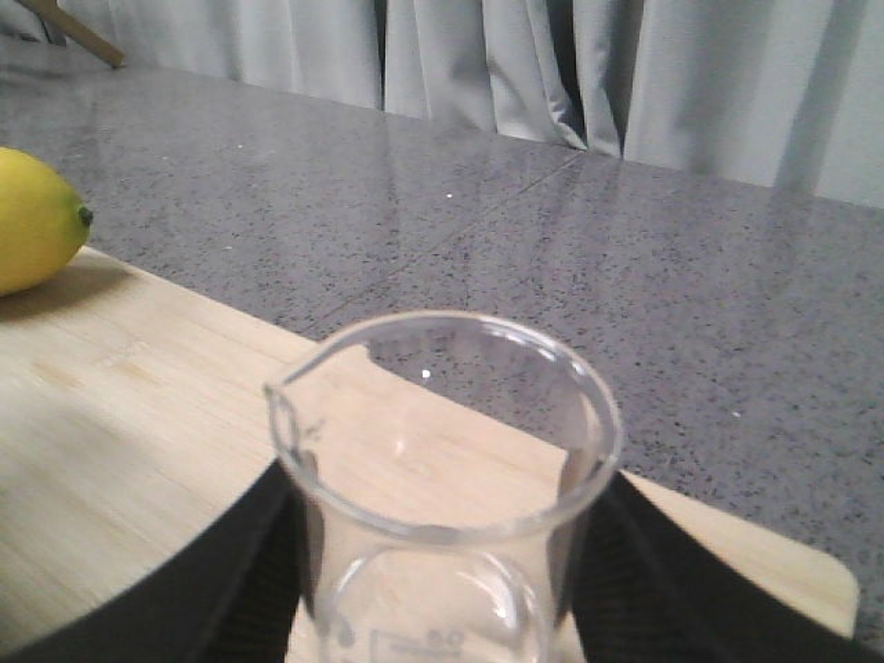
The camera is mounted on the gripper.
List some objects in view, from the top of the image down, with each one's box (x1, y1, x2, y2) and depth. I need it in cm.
- white curtain: [59, 0, 884, 207]; 44.9 cm
- yellow lemon: [0, 146, 93, 296]; 26.5 cm
- wooden cutting board: [0, 249, 859, 653]; 22.7 cm

